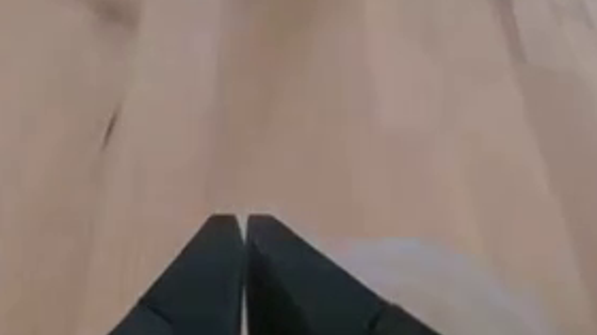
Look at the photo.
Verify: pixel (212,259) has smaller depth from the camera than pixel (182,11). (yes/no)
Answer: yes
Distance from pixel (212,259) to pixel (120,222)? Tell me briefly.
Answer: A straight line from pixel (120,222) to pixel (212,259) would be 225 mm long.
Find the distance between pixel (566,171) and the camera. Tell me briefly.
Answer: In camera coordinates, pixel (566,171) has a depth of 414 mm.
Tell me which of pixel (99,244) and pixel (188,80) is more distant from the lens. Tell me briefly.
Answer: Between pixel (99,244) and pixel (188,80), the one lying at greater depth is pixel (188,80).
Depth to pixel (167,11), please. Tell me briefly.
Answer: The camera is separated from pixel (167,11) by 407 mm.
